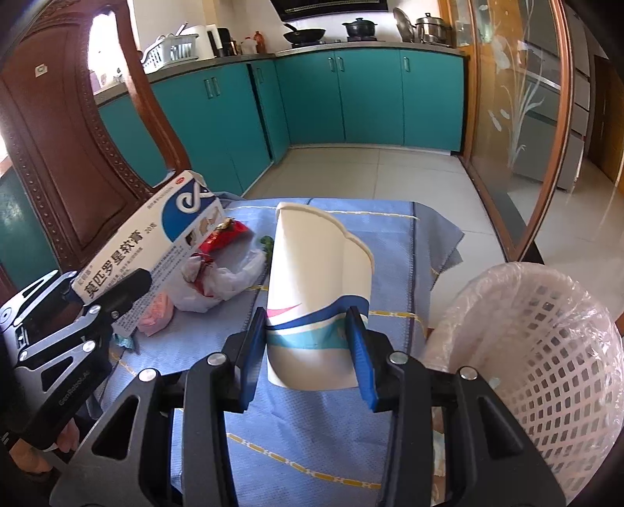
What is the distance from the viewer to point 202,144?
892 millimetres

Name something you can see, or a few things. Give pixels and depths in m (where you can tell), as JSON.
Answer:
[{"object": "white paper cup", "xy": [316, 288], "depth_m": 0.103}, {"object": "bunched white plastic bag", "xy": [218, 281], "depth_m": 0.245}, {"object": "white lattice waste basket", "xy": [546, 351]}]

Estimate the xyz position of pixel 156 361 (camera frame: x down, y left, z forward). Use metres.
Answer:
(0.125, 0.175, 0.215)

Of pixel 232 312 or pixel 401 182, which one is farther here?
pixel 401 182

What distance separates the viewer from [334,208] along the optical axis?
35.9cm

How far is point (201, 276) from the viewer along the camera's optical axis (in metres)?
0.237

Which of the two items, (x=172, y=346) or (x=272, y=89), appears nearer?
(x=172, y=346)

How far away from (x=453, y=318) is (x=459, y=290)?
689mm

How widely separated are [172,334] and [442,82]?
1758 millimetres

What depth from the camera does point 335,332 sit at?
10.1cm

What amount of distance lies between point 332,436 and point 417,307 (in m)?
0.141

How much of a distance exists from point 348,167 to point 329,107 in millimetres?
494

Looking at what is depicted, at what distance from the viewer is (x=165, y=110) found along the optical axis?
654 millimetres

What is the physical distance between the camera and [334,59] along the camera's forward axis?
1.171m

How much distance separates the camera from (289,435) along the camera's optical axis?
0.147m

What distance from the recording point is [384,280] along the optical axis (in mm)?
243

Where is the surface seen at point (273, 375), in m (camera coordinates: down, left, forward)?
(0.058, 0.017, 0.102)

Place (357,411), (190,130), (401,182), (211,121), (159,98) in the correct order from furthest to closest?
(401,182), (211,121), (190,130), (159,98), (357,411)
